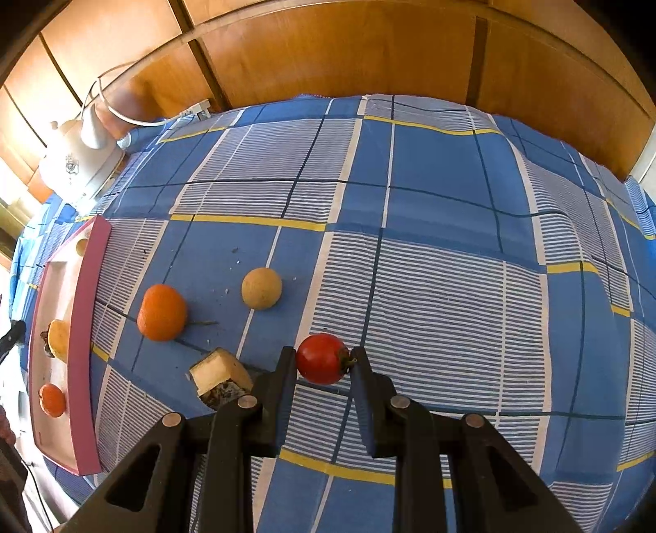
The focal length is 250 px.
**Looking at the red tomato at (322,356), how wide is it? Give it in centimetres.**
Somewhere near 2.4cm.

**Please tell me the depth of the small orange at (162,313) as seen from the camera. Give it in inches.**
Somewhere near 5.6in.

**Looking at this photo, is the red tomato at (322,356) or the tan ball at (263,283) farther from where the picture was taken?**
The tan ball is more distant.

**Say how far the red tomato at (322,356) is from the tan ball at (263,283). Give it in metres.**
It's about 0.066m.

